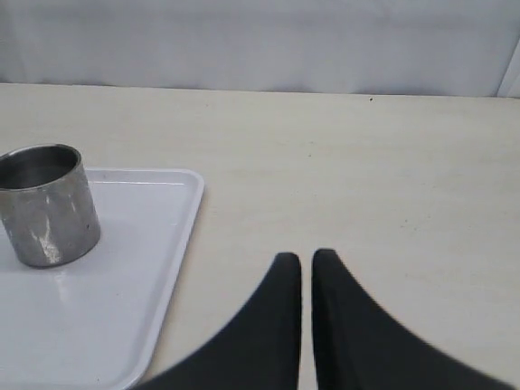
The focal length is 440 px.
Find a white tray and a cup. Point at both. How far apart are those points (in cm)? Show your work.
White tray: at (81, 321), depth ≈ 33.2 cm
Cup: at (47, 206), depth ≈ 35.3 cm
Offset across the image ≈ 9.1 cm
Depth offset = 35.3 - 33.2 = 2.1 cm
Distance = √(offset across the image² + depth offset²) = √(9.1² + 2.1²) = 9.3 cm
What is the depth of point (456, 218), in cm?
45.0
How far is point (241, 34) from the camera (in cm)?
65.1
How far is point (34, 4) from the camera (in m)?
0.640
